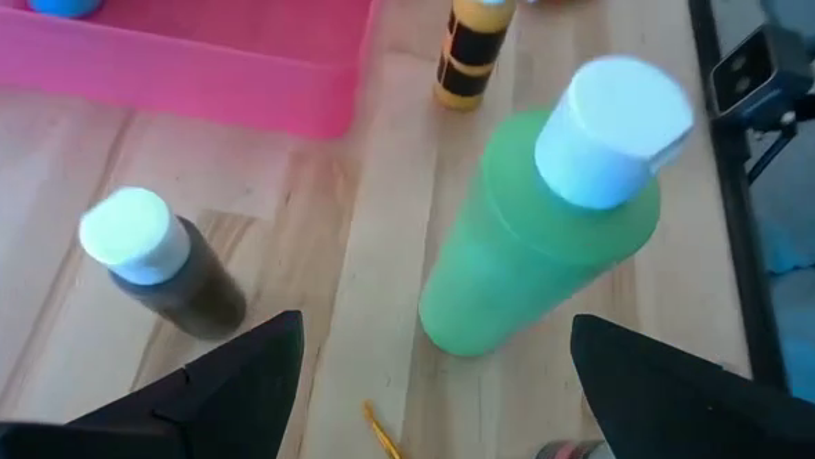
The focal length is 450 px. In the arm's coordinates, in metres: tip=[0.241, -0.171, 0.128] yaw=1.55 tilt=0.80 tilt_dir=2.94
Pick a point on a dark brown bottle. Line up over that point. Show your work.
Dark brown bottle: at (173, 270)
Where the gripper would land: (374, 396)
Offset right in the image ≈ -0.080 m
Offset up in the image ≈ 0.029 m
Image right, in the arm's axes = (cos(yaw), sin(yaw)) = (cos(1.55), sin(1.55)) = (0.021, 1.000)
Image up, in the arm's axes = (-sin(yaw), cos(yaw)) = (-1.000, 0.021)
Move = offset right × image right + offset up × image up = -0.080 × (0.021, 1.000) + 0.029 × (-1.000, 0.021) = (-0.031, -0.079) m
Target = tip + move = (0.241, -0.171) + (-0.031, -0.079) = (0.210, -0.250) m
Length of the move = √((-0.031)² + (-0.079)²) = 0.085 m
Lined up already (within 0.02 m)? 0.085 ≥ 0.02, so no
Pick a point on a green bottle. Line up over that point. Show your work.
Green bottle: at (540, 237)
Where the gripper would land: (374, 396)
Offset right in the image ≈ 0.023 m
Offset up in the image ≈ 0.020 m
Image right, in the arm's axes = (cos(yaw), sin(yaw)) = (cos(1.55), sin(1.55)) = (0.021, 1.000)
Image up, in the arm's axes = (-sin(yaw), cos(yaw)) = (-1.000, 0.021)
Move = offset right × image right + offset up × image up = 0.023 × (0.021, 1.000) + 0.020 × (-1.000, 0.021) = (-0.020, 0.023) m
Target = tip + move = (0.241, -0.171) + (-0.020, 0.023) = (0.221, -0.148) m
Length of the move = √((-0.020)² + 0.023²) = 0.030 m
Lined up already (within 0.02 m)? 0.030 ≥ 0.02, so no
